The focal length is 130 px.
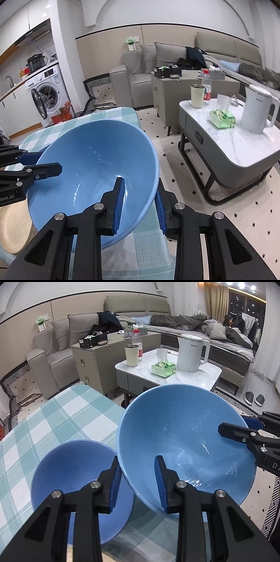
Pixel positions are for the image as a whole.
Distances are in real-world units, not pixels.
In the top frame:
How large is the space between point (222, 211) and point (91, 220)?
2.512 ft

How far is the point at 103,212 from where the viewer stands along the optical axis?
0.07m

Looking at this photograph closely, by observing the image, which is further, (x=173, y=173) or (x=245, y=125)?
(x=173, y=173)

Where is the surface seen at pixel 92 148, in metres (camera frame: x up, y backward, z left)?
(-0.013, -0.194, 0.072)

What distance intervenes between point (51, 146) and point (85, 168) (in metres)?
0.07

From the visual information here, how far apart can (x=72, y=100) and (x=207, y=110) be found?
1649mm

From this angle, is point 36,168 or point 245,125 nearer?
point 36,168

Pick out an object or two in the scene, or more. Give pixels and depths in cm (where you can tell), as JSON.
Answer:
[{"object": "marble-topped coffee table", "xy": [240, 140], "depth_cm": 46.4}, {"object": "green tissue pack", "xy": [222, 118], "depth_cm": 52.9}, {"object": "white kettle", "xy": [259, 114]}, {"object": "cream cup", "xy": [196, 95], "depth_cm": 67.6}, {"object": "beige plate", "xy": [13, 228]}]

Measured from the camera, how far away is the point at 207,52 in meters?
1.64

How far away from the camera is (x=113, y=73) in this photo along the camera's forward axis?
1.25 meters

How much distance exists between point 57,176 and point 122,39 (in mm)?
2169

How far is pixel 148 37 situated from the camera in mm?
1616

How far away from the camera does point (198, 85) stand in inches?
26.91

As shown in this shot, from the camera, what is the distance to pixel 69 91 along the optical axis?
151.9 cm

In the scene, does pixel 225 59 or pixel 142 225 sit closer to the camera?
pixel 142 225

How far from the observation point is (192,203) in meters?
0.63

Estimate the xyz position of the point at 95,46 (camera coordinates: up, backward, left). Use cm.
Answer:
(148.8, -161.0, 69.0)

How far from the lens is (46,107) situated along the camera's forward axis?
1.38 m
